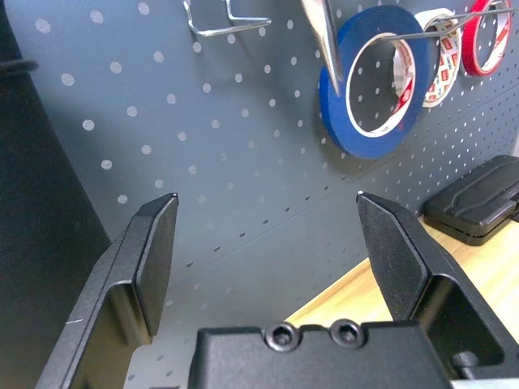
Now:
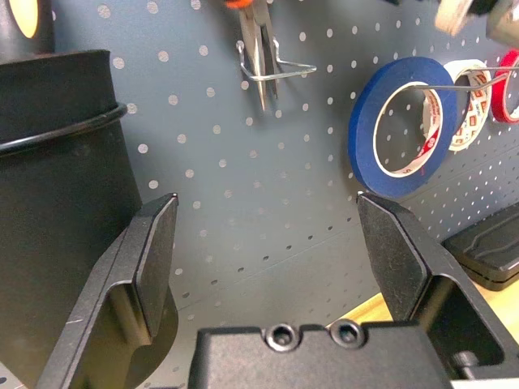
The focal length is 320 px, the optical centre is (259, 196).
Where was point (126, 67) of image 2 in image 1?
[54, 31]
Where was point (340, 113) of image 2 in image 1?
[307, 72]
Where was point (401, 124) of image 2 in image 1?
[372, 83]
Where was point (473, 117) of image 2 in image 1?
[445, 72]
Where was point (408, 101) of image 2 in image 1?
[377, 58]
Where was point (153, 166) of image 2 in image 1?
[103, 144]
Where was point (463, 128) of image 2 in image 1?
[435, 84]
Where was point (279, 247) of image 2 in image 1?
[255, 222]
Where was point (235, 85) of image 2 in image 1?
[186, 47]
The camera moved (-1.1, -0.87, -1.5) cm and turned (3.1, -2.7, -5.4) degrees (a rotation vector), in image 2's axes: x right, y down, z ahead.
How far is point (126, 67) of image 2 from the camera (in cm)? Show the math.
In image 1: (54, 31)
Lens distortion: small
Corrected for the turn = (54, 31) rotated by (-3.1, 2.7, 5.4) degrees = (94, 40)
Parallax in x = 94 - 126 = -32 px
Pixels from centre = 94 - 259 = -165 px
Depth = (focal length · move right - pixels from centre · move ahead) / parallax = (320 · (-1.1) - (-165) · (-1.5)) / (-32) = (-352 - 247.5) / (-32) = -599.5 / (-32) = 18.7 cm
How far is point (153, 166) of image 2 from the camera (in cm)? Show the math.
In image 1: (103, 144)
Lens distortion: small
Corrected for the turn = (103, 144) rotated by (-3.1, 2.7, 5.4) degrees = (127, 149)
Parallax in x = 127 - 153 = -26 px
Pixels from centre = 127 - 259 = -132 px
Depth = (focal length · move right - pixels from centre · move ahead) / parallax = (320 · (-1.1) - (-132) · (-1.5)) / (-26) = (-352 - 198) / (-26) = -550 / (-26) = 21.2 cm
